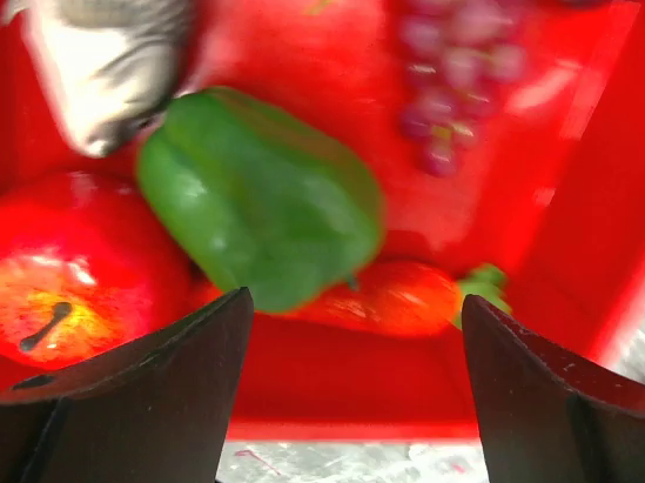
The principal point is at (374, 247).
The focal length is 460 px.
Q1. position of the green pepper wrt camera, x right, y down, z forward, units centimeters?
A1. [-3.5, -1.4, 16.0]

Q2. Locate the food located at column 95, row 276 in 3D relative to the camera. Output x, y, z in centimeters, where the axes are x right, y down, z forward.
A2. [-9.6, 1.0, 15.6]

